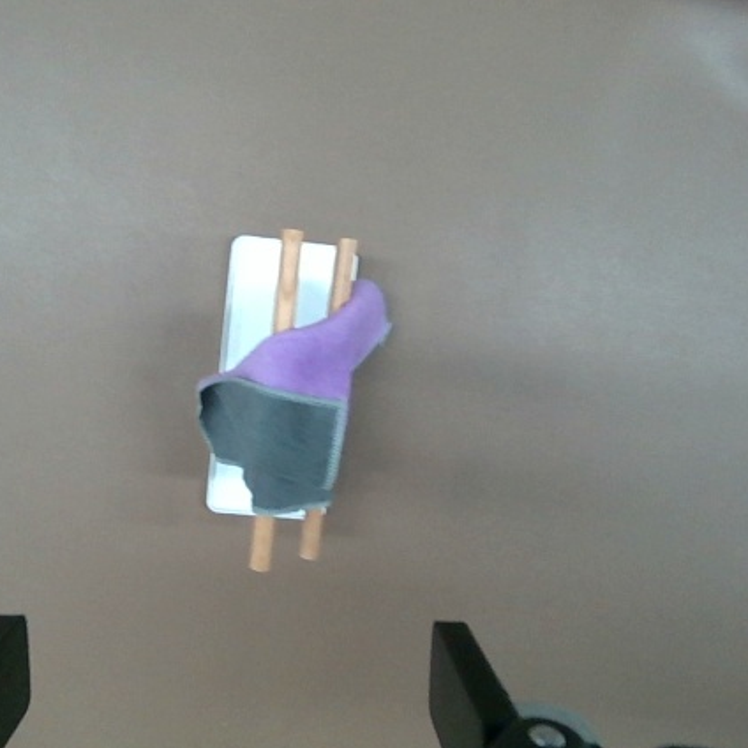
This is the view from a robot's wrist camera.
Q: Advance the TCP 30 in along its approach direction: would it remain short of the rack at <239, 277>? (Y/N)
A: N
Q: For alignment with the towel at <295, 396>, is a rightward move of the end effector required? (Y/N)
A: Y
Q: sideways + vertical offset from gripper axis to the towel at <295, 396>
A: Move the gripper 23 mm right and 39 mm up.
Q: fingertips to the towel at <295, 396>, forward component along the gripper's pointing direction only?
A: About 304 mm, forward only.
